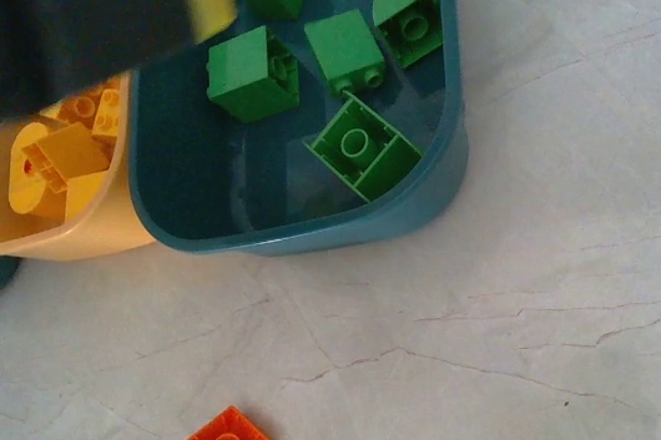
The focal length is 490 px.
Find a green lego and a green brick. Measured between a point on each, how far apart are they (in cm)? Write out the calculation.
Green lego: pixel (253, 71), depth: about 25.8 cm
Green brick: pixel (347, 52), depth: about 25.4 cm
Gap in the image plane: about 5.1 cm
Depth gap = 25.8 - 25.4 = 0.4 cm
Straight-line distance = sqrt(gap in the image plane^2 + depth gap^2) = sqrt(5.1^2 + 0.4^2) = 5.1 cm
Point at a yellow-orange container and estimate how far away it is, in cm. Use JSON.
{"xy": [106, 227], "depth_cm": 25.9}
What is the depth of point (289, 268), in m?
0.270
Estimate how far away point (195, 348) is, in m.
0.287
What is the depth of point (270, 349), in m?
0.267
